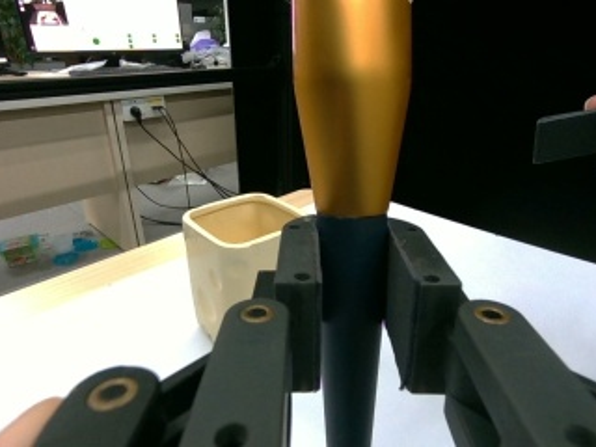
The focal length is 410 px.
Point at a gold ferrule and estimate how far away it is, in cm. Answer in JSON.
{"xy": [351, 32], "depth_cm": 7.3}
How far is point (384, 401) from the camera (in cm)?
29.4
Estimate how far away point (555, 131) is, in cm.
22.3
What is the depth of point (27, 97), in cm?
90.8
